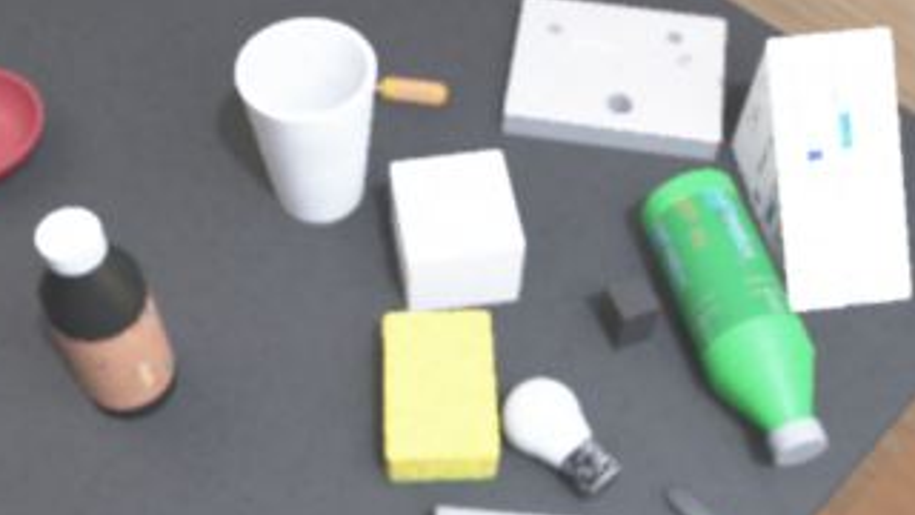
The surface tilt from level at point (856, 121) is 35°.
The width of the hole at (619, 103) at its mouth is 2.0 centimetres.
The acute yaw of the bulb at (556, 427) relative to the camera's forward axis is 43°.
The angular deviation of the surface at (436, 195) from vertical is 90°.
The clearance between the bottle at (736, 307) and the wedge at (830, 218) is 2.2 centimetres.
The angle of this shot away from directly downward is 35°.
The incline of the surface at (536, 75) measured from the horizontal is 0°.
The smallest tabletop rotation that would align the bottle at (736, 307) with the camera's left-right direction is 75°.
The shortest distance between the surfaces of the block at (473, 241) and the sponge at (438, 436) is 2.3 centimetres.
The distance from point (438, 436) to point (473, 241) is 12.2 centimetres.
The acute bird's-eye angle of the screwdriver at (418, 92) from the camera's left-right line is 8°.
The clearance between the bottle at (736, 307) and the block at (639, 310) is 1.6 centimetres.
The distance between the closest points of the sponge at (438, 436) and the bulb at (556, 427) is 0.5 centimetres.
